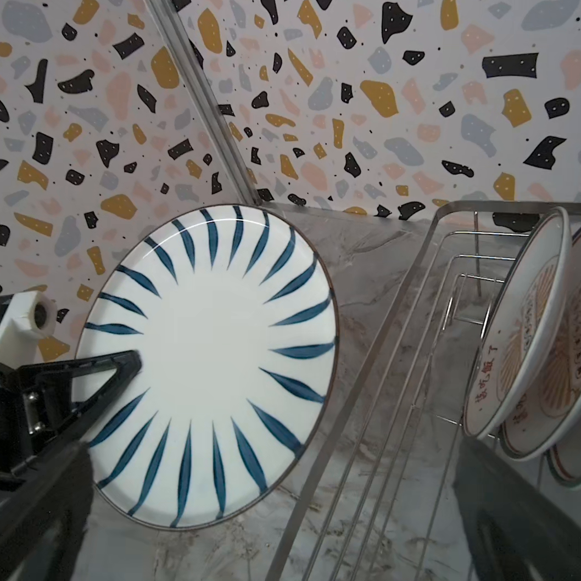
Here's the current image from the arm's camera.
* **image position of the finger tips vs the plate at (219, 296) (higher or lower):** lower
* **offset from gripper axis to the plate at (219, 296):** 4 cm to the left, 7 cm down
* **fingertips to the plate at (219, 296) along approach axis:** 17 cm
